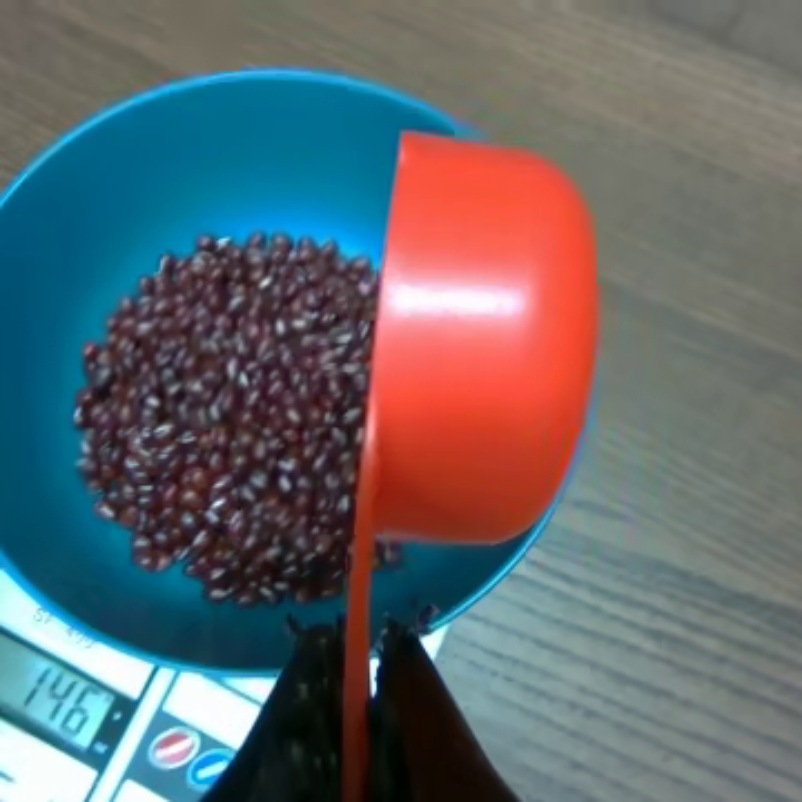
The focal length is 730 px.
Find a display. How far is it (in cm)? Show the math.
Location: (5, 669)
Edge pixels: (19, 711), (46, 658)
Apparent size = sqrt((46 - 19)^2 + (711 - 658)^2) = 59 px
Actual size: about 1.9 cm
Depth = focal length * actual size / apparent size = 730 * 1.9 / 59 = 23.5 cm
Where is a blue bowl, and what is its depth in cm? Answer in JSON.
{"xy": [241, 152], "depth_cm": 23.2}
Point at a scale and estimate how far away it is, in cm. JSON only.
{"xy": [59, 722], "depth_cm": 22.9}
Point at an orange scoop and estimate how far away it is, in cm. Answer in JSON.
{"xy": [484, 335], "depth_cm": 9.7}
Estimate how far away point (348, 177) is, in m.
0.238
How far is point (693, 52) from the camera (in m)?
0.362
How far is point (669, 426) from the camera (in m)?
0.294
